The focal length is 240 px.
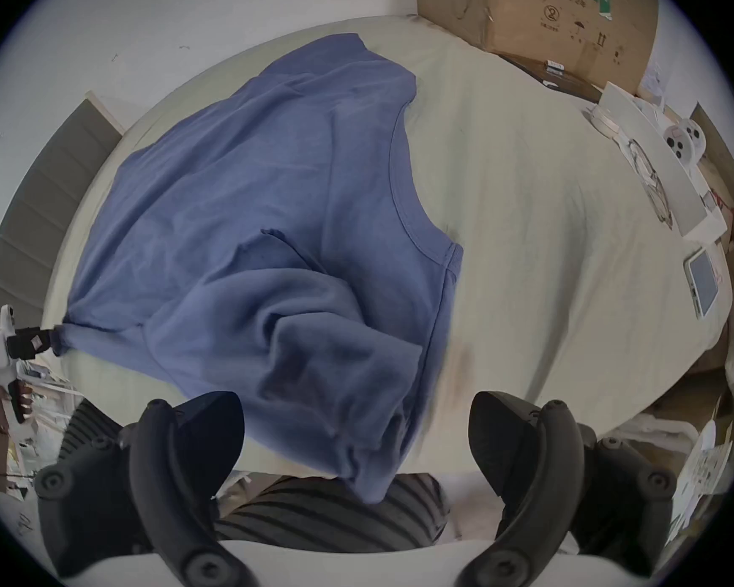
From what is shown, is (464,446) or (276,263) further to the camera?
(276,263)

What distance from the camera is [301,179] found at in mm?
182

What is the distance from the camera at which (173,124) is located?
323 mm

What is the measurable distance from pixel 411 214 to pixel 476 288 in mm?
66

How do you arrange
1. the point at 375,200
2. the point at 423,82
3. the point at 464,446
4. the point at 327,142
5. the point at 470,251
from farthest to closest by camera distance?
the point at 423,82 → the point at 327,142 → the point at 375,200 → the point at 470,251 → the point at 464,446

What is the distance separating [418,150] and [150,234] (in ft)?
0.969

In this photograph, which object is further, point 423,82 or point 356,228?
point 423,82

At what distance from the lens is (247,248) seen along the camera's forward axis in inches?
6.36

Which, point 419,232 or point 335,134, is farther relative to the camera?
point 335,134

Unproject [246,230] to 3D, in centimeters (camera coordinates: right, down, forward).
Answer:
(-9.7, -5.0, 17.3)

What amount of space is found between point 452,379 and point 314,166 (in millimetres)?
193

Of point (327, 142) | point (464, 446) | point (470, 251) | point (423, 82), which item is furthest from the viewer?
point (423, 82)

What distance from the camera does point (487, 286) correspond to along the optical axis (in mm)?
137

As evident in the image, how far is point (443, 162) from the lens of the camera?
6.68 inches

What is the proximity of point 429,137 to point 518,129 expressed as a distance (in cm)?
10.5

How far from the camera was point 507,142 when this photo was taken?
0.560 ft

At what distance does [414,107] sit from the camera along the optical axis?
199mm

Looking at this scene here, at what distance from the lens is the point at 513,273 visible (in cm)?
13.7

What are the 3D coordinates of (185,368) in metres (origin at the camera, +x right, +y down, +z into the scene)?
(-0.137, 0.058, 0.143)

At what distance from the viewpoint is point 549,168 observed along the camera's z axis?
157 mm

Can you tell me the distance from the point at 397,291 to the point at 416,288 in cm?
1.1

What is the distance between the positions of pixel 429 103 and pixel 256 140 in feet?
0.634

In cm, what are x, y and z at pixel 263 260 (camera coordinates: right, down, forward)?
(-7.3, -2.3, 15.8)
